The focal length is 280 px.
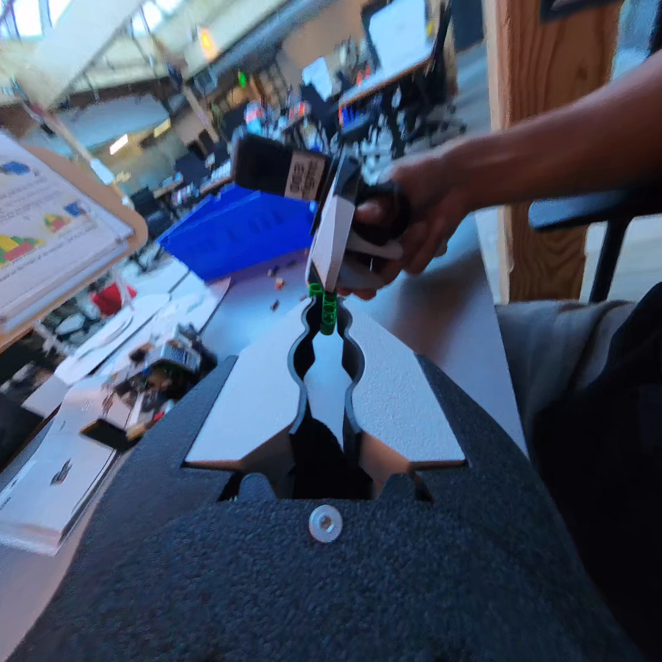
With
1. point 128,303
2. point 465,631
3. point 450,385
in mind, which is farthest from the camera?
point 128,303

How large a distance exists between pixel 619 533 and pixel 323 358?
0.726ft

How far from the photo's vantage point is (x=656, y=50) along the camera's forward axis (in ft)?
1.13

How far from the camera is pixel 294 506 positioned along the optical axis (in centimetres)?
5.2

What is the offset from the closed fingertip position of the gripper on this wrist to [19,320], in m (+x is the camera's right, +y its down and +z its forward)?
(-0.432, 0.000, 0.233)

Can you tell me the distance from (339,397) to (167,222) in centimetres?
519.3

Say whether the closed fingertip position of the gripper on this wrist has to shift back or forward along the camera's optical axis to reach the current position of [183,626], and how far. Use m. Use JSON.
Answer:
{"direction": "back", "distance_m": 0.114}

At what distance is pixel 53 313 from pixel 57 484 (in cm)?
362.4

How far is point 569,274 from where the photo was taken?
77.9 centimetres

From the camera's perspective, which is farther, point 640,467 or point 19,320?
point 19,320

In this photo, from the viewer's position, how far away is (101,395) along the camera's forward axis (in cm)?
34.2

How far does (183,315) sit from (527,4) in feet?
2.55

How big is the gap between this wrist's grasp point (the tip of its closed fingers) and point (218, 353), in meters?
0.23

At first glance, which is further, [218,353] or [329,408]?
[218,353]

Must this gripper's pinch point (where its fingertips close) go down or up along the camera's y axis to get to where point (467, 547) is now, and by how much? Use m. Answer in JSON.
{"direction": "down", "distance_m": 0.051}

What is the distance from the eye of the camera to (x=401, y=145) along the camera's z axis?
2519mm

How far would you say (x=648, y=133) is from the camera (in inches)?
8.78

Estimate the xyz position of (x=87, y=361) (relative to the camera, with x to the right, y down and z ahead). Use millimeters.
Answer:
(-435, 55, 495)

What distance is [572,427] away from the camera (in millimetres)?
219

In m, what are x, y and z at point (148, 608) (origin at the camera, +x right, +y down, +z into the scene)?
(-0.027, 0.040, 0.041)

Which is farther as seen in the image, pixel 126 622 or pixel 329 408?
pixel 329 408

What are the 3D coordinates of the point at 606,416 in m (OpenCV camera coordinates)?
(0.201, 0.062, 0.203)

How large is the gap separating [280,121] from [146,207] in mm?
2285

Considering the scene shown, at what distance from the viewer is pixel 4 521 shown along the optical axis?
28.1cm

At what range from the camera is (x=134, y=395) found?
249 mm

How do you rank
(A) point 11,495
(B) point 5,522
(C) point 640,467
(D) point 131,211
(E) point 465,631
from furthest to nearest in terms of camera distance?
(D) point 131,211
(A) point 11,495
(B) point 5,522
(C) point 640,467
(E) point 465,631

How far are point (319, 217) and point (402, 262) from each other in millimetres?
82
